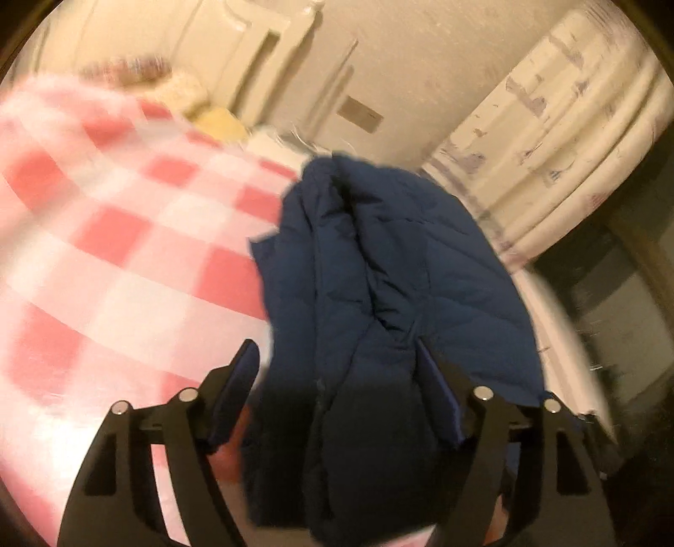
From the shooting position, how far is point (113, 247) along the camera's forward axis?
0.512 ft

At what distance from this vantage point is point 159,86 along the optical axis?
19.56 inches

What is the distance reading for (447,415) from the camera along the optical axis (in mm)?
72

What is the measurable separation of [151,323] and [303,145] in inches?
35.18

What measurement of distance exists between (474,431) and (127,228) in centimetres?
26.9

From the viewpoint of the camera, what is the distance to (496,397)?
67 millimetres

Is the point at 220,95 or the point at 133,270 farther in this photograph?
the point at 220,95

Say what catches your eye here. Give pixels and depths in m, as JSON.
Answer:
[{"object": "red-and-white checked bedcover", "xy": [126, 252], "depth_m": 0.162}]

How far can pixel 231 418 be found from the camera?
0.076 m

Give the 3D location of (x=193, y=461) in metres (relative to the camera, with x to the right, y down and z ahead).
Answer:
(-0.036, 0.046, 0.045)

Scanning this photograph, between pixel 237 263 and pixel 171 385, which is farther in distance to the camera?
pixel 237 263

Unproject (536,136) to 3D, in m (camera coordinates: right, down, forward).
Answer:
(0.645, -0.452, 0.554)

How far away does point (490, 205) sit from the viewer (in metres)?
0.662

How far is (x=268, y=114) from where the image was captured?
2.829 ft

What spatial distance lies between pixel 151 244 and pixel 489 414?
0.810 ft

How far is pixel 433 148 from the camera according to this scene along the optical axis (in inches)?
40.28

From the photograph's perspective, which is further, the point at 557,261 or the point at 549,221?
the point at 557,261

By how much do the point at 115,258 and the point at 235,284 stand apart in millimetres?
109
